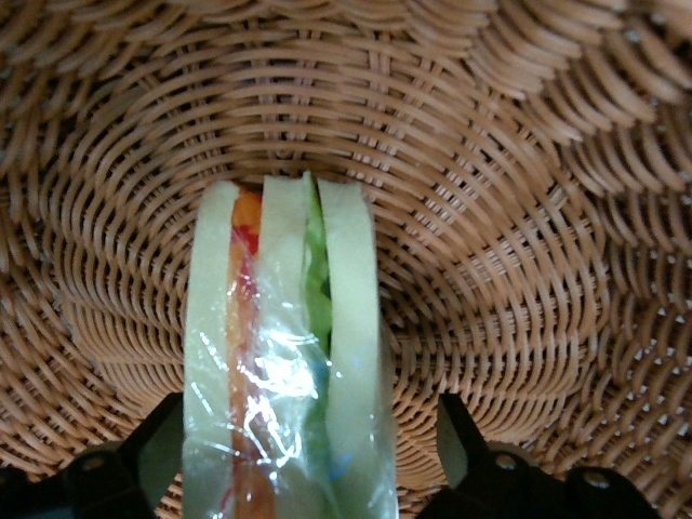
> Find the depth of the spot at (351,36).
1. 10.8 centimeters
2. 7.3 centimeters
1.
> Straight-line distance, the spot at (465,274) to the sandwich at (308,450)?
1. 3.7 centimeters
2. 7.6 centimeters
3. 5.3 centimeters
2.
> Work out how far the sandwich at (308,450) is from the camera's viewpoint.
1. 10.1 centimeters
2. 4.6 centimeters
1.
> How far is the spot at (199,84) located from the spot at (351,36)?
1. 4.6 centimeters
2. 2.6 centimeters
1.
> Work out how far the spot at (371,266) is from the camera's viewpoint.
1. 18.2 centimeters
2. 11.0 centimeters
2.
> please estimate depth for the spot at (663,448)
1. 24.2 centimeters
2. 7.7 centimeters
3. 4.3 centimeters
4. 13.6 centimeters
4.
